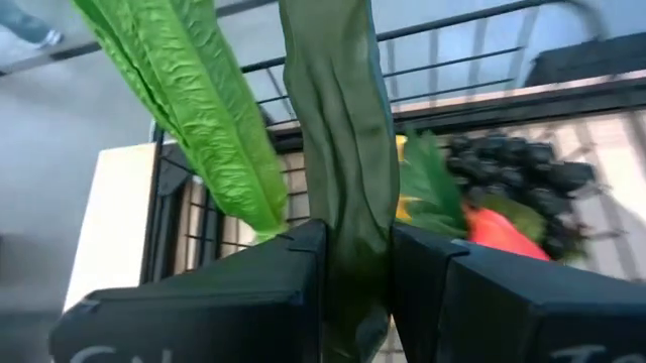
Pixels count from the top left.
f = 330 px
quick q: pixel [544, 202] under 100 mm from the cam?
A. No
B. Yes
A
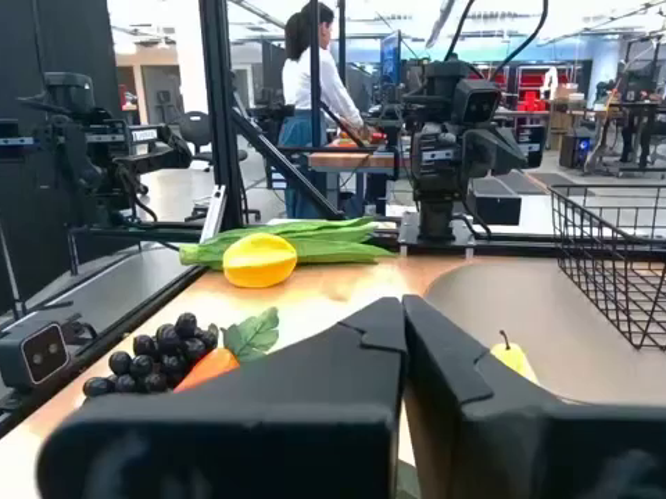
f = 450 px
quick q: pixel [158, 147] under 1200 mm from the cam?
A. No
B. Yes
B
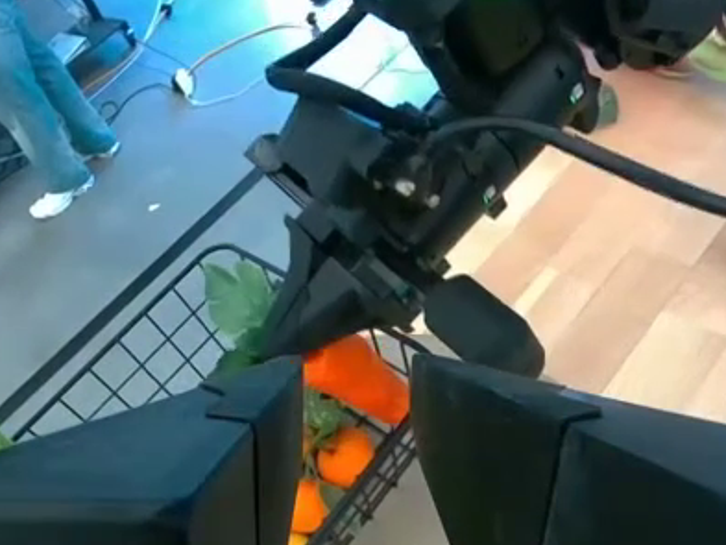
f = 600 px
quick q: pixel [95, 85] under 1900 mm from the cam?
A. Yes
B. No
B
